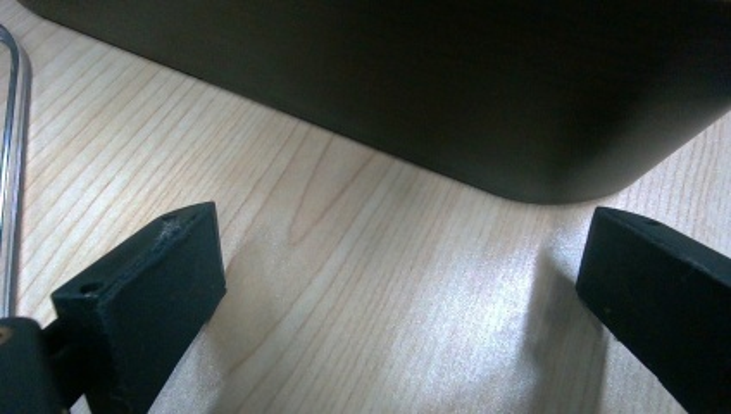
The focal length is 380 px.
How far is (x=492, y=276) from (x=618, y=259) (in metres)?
0.029

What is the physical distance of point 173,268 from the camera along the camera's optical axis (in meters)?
0.067

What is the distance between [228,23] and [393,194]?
0.061 metres

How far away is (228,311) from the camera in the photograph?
0.304 ft

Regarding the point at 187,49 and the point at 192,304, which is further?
the point at 187,49

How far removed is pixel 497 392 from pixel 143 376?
72 mm

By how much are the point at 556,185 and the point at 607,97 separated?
0.031 m

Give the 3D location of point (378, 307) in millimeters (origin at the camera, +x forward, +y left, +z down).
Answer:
(93, -3, 25)

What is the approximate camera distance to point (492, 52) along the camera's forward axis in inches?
2.68

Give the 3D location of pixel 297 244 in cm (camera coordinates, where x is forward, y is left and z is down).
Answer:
(10.0, 1.8, 1.0)

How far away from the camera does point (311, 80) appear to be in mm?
97

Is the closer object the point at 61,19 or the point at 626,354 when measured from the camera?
the point at 626,354

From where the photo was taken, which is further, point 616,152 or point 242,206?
point 242,206

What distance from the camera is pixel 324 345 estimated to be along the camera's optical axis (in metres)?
0.089

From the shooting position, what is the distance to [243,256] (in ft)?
0.323

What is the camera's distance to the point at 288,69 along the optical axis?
0.098 metres

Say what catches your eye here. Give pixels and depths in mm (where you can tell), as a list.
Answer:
- clear lid [9,156]
- tea box [449,85]: 79 mm

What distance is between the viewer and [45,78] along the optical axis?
12.5 cm
